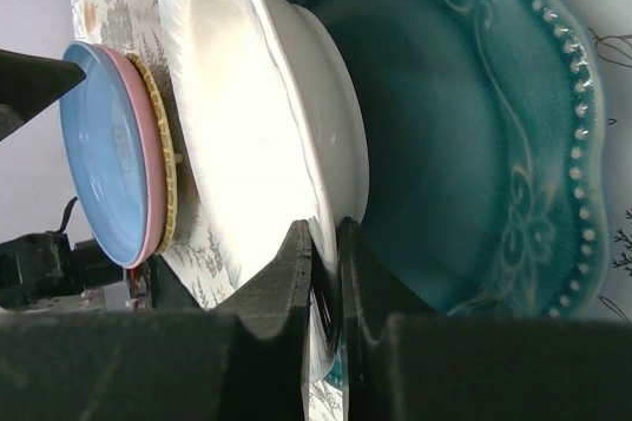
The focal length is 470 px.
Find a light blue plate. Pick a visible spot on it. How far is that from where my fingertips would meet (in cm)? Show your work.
Where the fingertips would meet: pixel (329, 231), depth ≈ 14.9 cm
Light blue plate: pixel (99, 124), depth ≈ 45.0 cm
Forward = object depth − fingertip depth = 45.0 − 14.9 = 30.1 cm
Right of the fingertips ≈ -22.7 cm
Down from the fingertips ≈ -6.5 cm
Distance = √(forward² + right² + down²) = √(30.1² + (-22.7)² + (-6.5)²) = 38.3 cm
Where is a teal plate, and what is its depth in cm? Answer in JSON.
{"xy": [468, 57], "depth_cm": 13.9}
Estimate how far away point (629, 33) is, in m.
0.112
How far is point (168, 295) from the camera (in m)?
0.494
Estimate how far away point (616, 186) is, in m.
0.120
